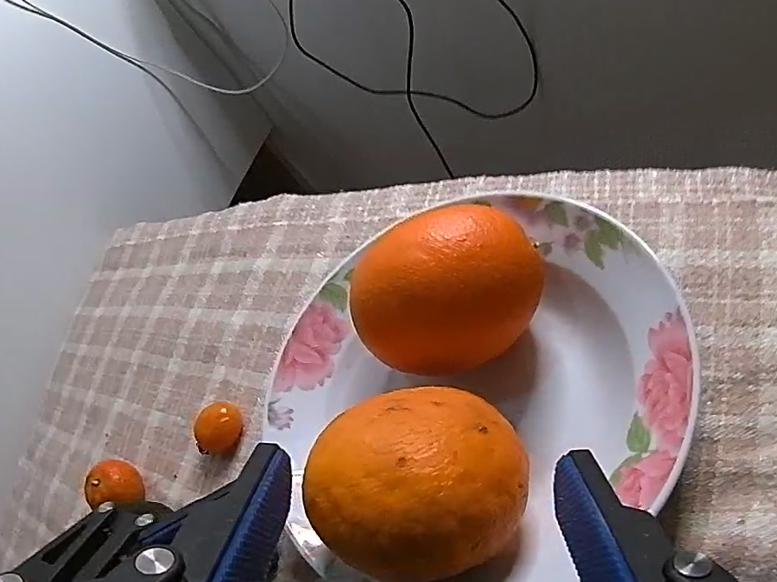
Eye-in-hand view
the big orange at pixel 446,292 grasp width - 0.075 m
